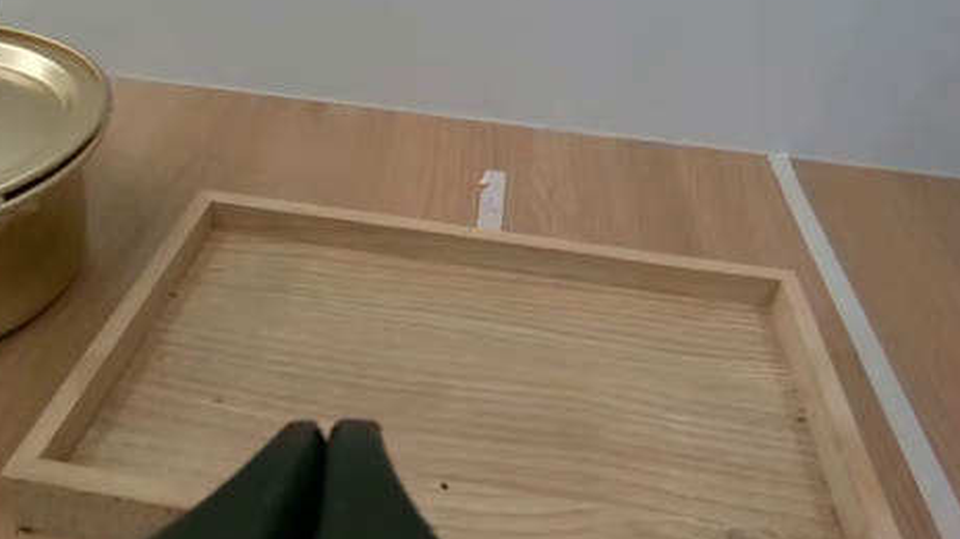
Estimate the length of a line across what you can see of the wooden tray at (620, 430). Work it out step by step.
Actual size ≈ 25.9 cm
Edge pixels: (83, 357), (878, 481)
Apparent size = √((878 - 83)² + (481 - 357)²) = 805 px
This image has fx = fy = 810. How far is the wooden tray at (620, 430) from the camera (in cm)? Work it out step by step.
Distance from the camera = focal length × actual size / apparent size = 810 × 25.9 / 805 = 26.1 cm
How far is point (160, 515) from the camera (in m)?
0.229
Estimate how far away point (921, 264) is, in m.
0.388
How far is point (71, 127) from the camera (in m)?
0.297
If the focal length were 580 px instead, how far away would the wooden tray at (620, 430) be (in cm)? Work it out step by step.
Distance from the camera = focal length × actual size / apparent size = 580 × 25.9 / 805 = 18.7 cm
